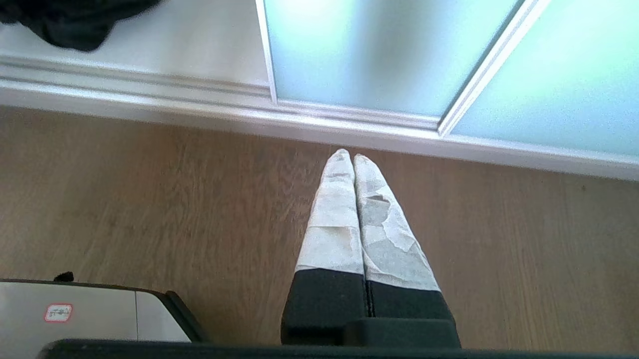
[INFO] camera depth of the surface at (556, 113) (millimetres): 650
[INFO] the surface at (477, 188) distance to camera (millimetres): 807
[INFO] the surface at (604, 50) / the surface at (556, 113) distance (millimetres): 165
[INFO] farther one between the surface at (604, 50) and the surface at (550, 270): surface at (550, 270)
[INFO] the surface at (432, 212) → the surface at (550, 270) length (millimetres): 302
[INFO] camera range to the surface at (432, 212) (millimetres): 776
[INFO] far object the surface at (505, 40) vs the surface at (191, 78): surface at (191, 78)
